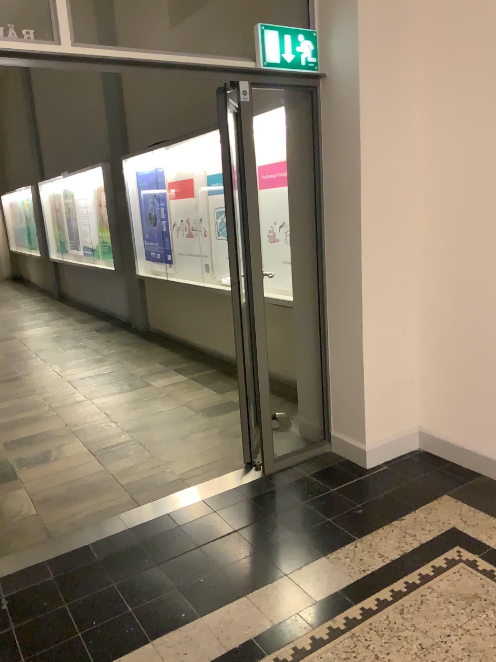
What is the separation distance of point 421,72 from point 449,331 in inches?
54.7

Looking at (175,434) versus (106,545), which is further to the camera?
(175,434)

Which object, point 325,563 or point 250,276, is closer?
point 325,563

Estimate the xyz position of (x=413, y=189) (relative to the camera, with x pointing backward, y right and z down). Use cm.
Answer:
(-305, 93, -76)

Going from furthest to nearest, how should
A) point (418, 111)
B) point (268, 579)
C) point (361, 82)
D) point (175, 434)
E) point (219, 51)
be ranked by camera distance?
point (219, 51) > point (175, 434) > point (418, 111) > point (361, 82) > point (268, 579)

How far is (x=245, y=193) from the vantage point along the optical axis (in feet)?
9.41

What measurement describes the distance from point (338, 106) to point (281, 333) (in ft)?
6.67

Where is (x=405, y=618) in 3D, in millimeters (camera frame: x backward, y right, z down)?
(-1980, 579, 1073)

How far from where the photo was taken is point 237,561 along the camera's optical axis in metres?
2.35

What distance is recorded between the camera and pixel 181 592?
86.2 inches

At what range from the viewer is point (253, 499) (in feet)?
9.34

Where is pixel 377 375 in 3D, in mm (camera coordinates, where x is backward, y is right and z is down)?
(-3094, 743, 292)

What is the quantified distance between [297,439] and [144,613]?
161 centimetres

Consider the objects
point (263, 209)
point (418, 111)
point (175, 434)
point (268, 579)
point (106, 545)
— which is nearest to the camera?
point (268, 579)

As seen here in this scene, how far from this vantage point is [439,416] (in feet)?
10.4

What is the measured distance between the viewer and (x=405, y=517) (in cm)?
259

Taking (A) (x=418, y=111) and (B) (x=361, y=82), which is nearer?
(B) (x=361, y=82)

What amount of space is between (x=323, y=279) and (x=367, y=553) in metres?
1.55

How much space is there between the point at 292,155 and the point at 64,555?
8.06 ft

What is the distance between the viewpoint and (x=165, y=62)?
2.46 metres

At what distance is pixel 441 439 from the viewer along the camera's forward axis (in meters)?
3.17

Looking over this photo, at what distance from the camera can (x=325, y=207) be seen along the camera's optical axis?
10.0 ft

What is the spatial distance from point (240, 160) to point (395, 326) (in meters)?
1.28
